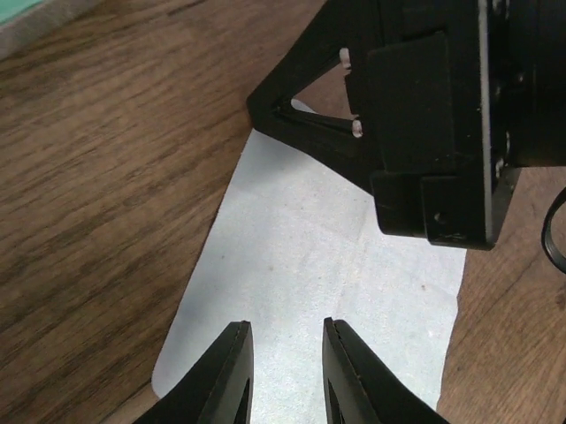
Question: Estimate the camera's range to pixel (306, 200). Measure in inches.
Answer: 6.5

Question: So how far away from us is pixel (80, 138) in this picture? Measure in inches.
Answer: 5.3

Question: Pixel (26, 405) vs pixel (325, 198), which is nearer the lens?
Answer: pixel (26, 405)

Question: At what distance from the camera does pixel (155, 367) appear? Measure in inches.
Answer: 5.1

